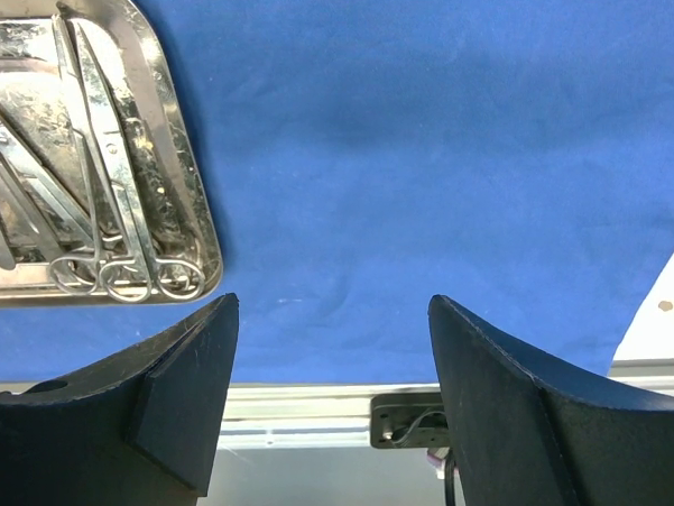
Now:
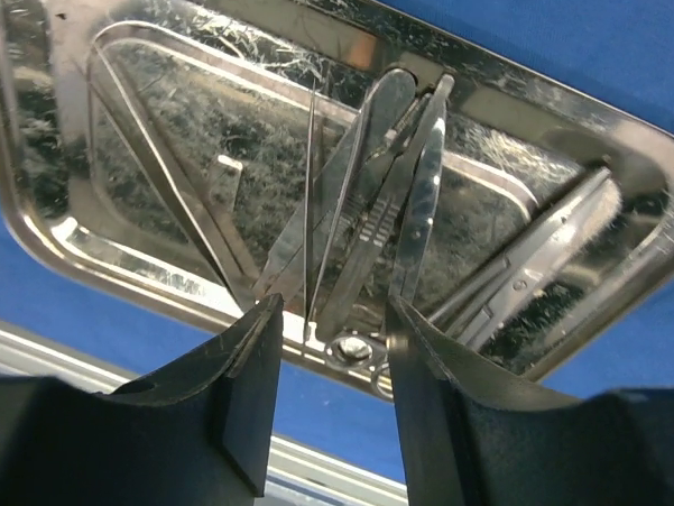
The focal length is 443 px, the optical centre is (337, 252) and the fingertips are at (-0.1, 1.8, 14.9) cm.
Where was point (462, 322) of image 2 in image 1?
[112, 204]
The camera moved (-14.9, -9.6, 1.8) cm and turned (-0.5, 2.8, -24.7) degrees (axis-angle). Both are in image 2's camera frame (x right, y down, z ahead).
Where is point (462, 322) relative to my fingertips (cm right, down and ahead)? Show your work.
Same point in image 1: (112, 204)
Lens distortion: small
Corrected for the turn = (112, 204) rotated by (0.5, -2.8, 24.7) degrees = (127, 102)
Disparity in x = 127 - 462 = -335 px
Pixels from centre = 127 - 337 = -210 px
Depth = (focal length · move right - pixels from centre · move ahead) / disparity = (443 · (-14.9) - (-210) · 1.8) / (-335) = (-6600.7 - (-378)) / (-335) = -6222.7 / (-335) = 18.6 cm
Right of the camera = (x - centre x) · depth / focal length = (462 - 337) · 18.6 / 443 = 5.2 cm
Down from the camera = (y - centre y) · depth / focal length = (322 - 252) · 18.6 / 443 = 2.9 cm
From the fingertips = (right, down, depth) - fingertips = (5.2, 2.9, 18.6) - (-0.1, 1.8, 14.9) = (5.3, 1.1, 3.7) cm
If I closed now, would that point be between the fingertips? no
